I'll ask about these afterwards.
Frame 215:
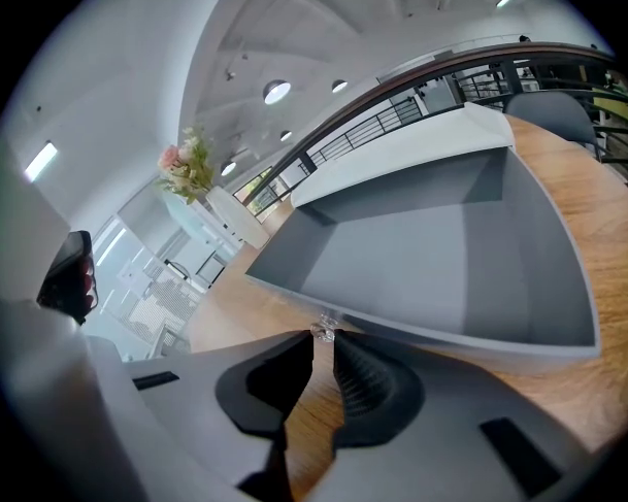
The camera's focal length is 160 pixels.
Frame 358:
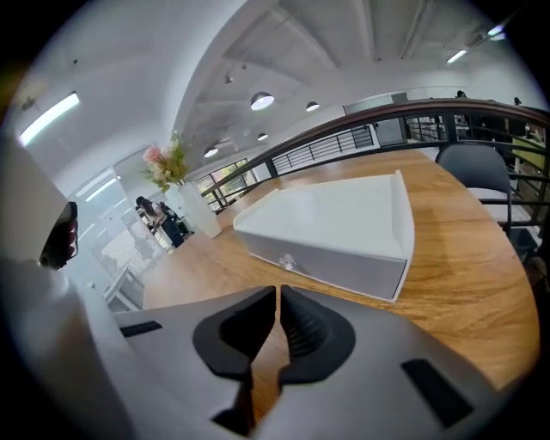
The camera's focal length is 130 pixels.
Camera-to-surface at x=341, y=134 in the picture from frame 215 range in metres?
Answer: Close to 5.021m.
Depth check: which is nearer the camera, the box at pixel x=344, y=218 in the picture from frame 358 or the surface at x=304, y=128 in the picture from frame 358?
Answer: Looks like the box at pixel x=344, y=218 in the picture from frame 358.
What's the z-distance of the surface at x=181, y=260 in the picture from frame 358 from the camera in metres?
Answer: Approximately 0.422m.
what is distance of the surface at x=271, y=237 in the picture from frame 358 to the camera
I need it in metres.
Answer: Looks like 0.166m.
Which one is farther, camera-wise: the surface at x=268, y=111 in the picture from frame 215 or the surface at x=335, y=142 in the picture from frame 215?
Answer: The farther one is the surface at x=335, y=142 in the picture from frame 215.
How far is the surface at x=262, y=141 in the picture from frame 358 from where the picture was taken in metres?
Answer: That's 5.822m.
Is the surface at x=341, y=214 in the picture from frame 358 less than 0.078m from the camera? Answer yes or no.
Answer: No
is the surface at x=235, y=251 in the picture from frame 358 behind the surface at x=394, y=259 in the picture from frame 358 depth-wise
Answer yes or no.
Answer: Yes
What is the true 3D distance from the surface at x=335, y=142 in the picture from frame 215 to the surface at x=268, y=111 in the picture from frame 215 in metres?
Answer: Estimated: 2.700m.
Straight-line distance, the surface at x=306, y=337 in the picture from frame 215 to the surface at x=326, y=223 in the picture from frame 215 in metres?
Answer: Estimated: 0.181m.
